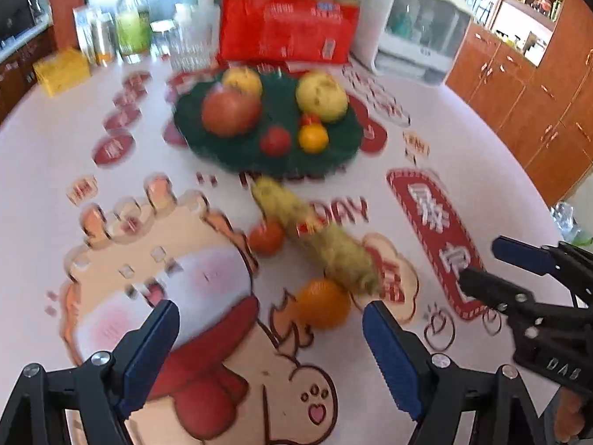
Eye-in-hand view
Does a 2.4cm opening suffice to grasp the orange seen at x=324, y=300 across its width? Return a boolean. false
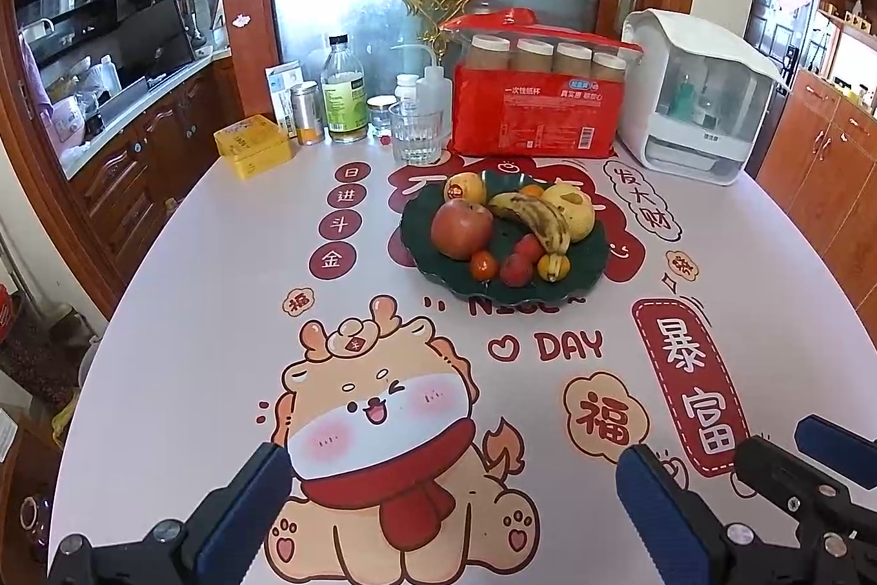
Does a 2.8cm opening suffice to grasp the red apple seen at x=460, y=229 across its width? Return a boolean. false
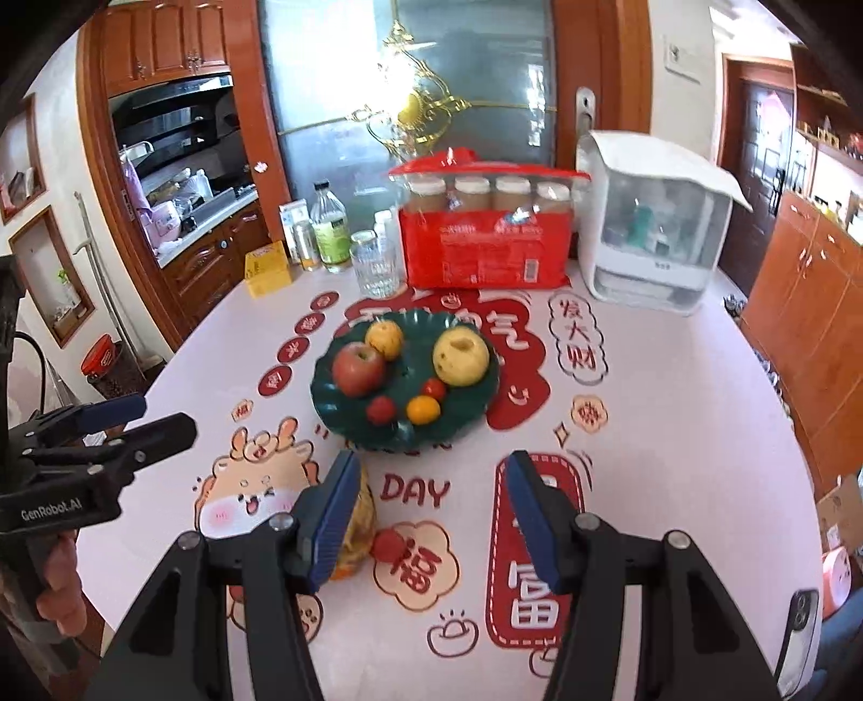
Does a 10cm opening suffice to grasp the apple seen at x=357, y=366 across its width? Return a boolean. true
